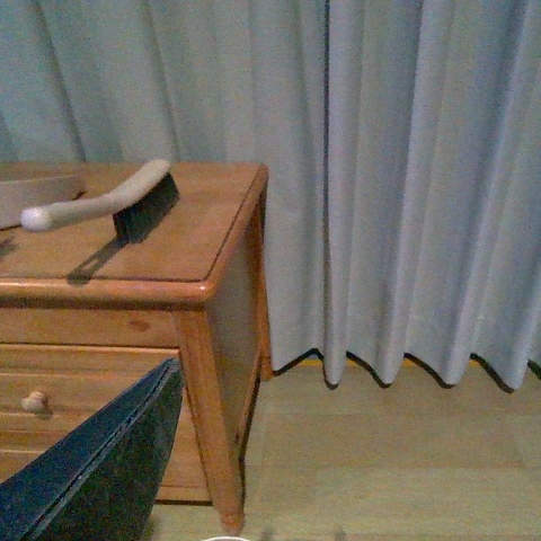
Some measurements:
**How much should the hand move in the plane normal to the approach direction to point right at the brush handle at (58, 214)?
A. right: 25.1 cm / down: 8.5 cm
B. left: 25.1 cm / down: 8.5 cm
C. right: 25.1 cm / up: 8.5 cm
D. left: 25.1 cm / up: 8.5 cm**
B

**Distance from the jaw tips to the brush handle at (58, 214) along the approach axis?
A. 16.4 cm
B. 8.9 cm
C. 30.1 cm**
C

